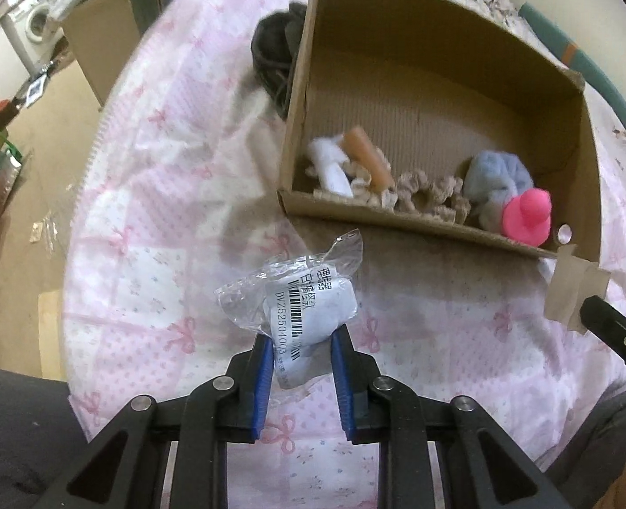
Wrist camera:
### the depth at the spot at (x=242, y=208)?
about 202 mm

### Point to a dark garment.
(x=274, y=54)

